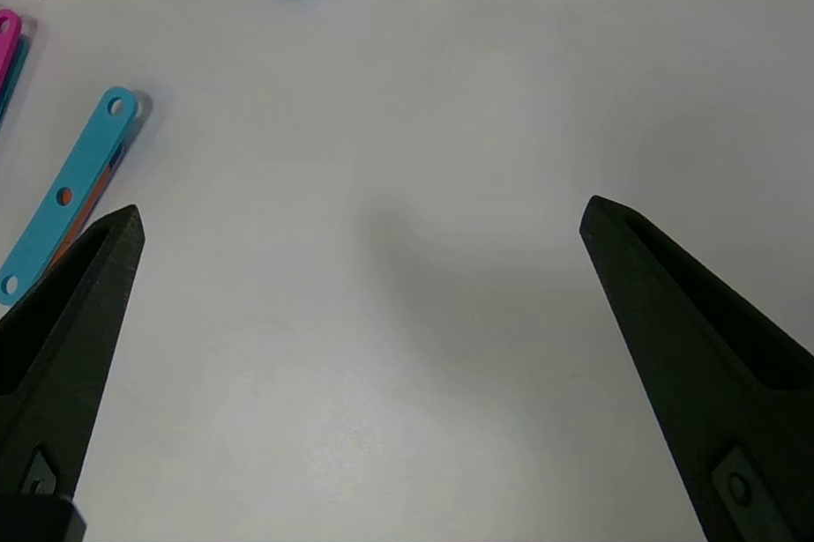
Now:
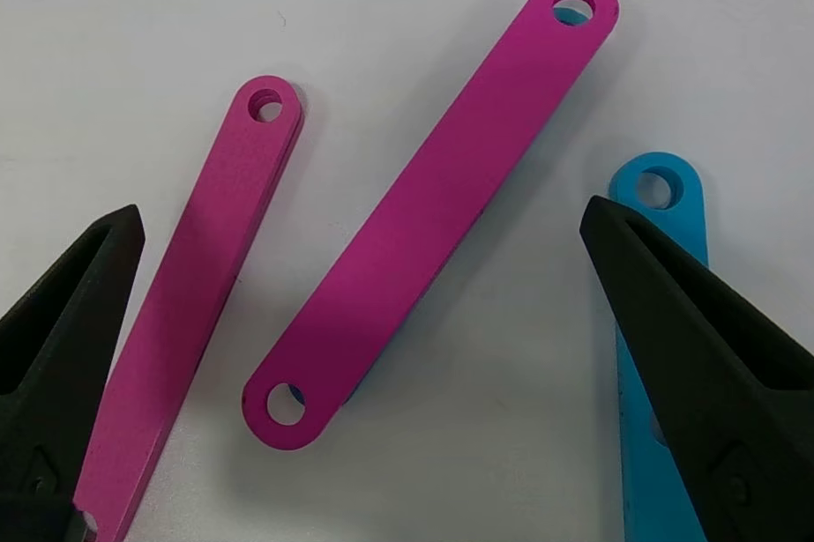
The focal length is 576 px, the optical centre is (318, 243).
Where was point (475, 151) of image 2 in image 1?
out of view
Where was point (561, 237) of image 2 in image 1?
out of view
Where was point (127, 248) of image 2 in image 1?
on the gripper
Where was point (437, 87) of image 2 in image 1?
out of view
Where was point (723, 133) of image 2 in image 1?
out of view
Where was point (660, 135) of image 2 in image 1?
out of view
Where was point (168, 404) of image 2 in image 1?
out of view
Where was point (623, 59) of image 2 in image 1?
out of view
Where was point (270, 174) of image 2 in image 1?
out of view
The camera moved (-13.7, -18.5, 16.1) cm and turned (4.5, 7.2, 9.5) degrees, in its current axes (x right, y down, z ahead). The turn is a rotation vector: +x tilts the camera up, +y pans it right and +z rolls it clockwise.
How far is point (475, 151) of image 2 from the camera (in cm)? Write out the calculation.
Match in image 1: out of view, so can't triangulate
Depth by eye ≈ 13.0 cm
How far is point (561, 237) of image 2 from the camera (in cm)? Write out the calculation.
Match in image 1: out of view, so can't triangulate
Depth by eye ≈ 13.6 cm
